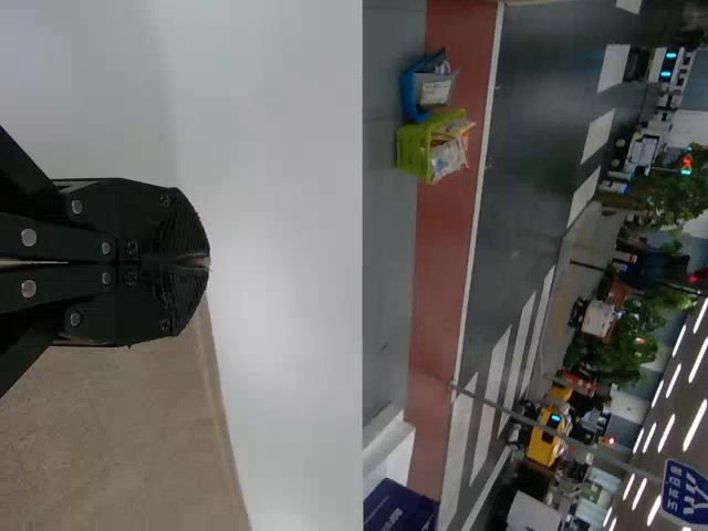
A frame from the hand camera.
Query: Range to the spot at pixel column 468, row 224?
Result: 119.1 in.
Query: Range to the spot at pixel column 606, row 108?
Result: 250.1 in.
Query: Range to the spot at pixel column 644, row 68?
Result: 280.8 in.
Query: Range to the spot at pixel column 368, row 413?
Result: 99.5 in.
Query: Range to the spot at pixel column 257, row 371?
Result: 16.0 in.
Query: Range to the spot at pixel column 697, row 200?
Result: 298.7 in.
